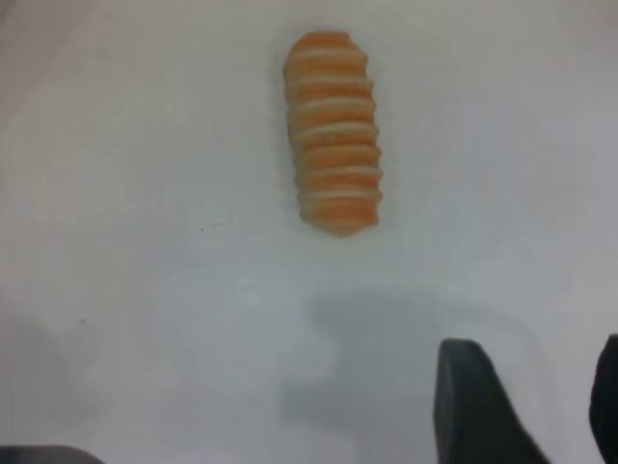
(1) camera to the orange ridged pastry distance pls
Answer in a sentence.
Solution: Relative to the camera, the orange ridged pastry sits at a depth of 39.6 centimeters.
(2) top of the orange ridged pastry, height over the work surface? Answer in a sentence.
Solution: Measured up from the work surface, the highest point of the orange ridged pastry is at 4.3 centimeters.
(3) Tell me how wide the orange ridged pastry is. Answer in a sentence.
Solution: The true width of the orange ridged pastry is 6.0 centimeters.
